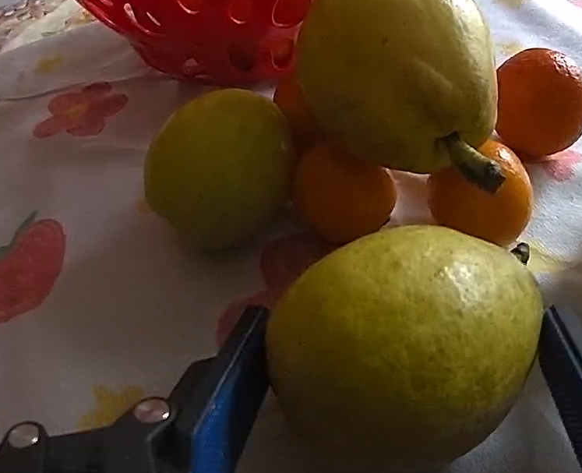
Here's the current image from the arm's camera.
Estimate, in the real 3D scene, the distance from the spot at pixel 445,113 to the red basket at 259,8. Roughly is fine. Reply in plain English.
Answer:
Around 10 cm.
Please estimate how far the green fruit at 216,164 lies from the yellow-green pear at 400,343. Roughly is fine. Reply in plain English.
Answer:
roughly 8 cm
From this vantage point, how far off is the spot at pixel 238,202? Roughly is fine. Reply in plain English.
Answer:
Looks like 15 cm.
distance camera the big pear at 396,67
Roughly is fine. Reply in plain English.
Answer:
I'd say 11 cm.
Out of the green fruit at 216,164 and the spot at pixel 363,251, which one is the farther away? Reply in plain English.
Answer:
The green fruit at 216,164.
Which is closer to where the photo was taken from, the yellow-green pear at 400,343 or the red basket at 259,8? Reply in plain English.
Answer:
The yellow-green pear is closer.
